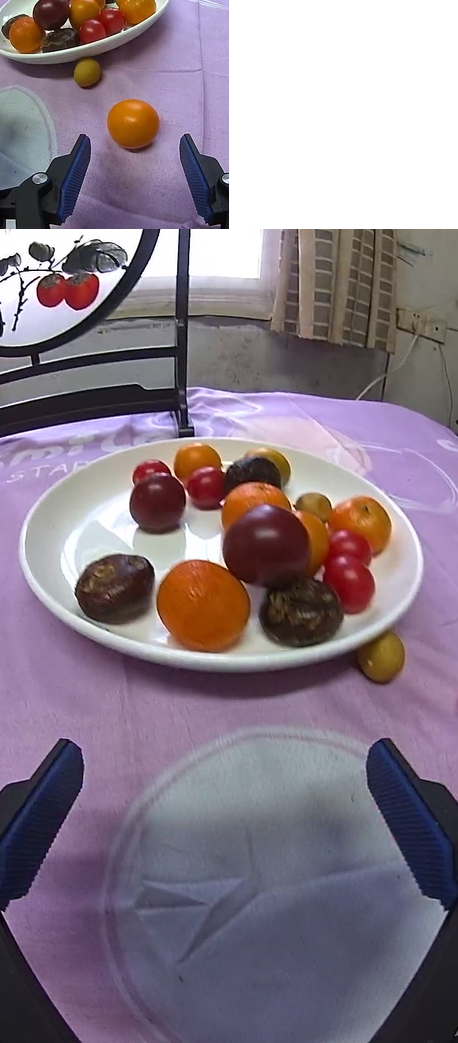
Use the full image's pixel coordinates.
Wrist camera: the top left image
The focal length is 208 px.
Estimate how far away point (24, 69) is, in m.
0.212
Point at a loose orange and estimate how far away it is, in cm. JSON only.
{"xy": [133, 123], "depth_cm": 13.3}
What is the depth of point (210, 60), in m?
0.201
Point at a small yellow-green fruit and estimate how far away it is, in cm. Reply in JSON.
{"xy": [87, 71], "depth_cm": 18.1}
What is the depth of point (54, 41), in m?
0.190
